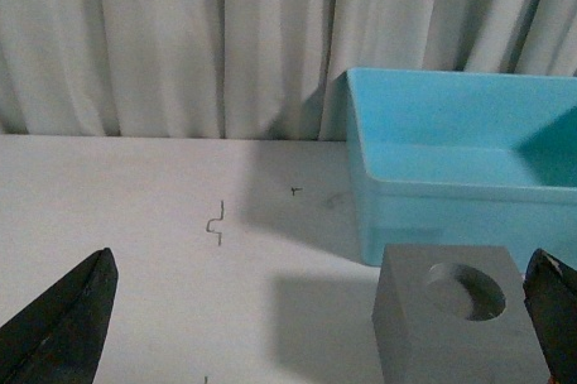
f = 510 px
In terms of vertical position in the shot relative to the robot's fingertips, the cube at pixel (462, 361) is further down.
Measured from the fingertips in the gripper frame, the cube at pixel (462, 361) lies 0.111 m to the right, 0.192 m down and 0.119 m forward.
